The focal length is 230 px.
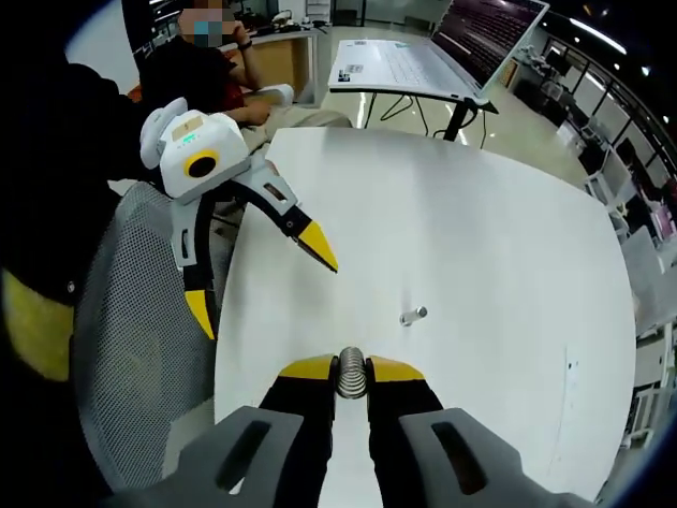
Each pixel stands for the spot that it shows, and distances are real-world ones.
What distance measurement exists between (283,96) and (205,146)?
84.9cm

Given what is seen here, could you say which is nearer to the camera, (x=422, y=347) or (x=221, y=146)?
(x=221, y=146)

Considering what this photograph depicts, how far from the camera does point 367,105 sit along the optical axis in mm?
1868

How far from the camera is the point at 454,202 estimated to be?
0.344 m

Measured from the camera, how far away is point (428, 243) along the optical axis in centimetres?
31.0

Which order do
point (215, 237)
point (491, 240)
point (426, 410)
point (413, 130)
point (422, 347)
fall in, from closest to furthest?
point (426, 410), point (422, 347), point (215, 237), point (491, 240), point (413, 130)

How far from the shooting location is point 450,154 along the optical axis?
0.399 m

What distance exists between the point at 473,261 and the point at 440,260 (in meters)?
0.058

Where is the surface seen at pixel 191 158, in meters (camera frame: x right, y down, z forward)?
(-0.104, -0.067, 0.125)

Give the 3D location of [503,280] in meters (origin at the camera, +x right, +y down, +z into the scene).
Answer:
(0.257, 0.041, 0.285)

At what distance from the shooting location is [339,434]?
205mm

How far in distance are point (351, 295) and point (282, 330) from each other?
0.095m

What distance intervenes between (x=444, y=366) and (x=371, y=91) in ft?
1.325

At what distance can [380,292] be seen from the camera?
0.280 meters

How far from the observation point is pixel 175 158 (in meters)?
0.118

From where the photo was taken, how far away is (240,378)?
0.232 meters

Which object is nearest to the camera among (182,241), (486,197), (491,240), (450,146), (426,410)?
(426,410)

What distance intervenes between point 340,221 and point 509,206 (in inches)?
13.17

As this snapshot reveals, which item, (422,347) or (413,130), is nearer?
(422,347)

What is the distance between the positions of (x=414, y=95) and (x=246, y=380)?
0.469 m

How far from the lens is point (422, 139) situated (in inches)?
16.35

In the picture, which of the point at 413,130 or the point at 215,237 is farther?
the point at 413,130

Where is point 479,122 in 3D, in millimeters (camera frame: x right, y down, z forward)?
(1564, -1494, 1886)
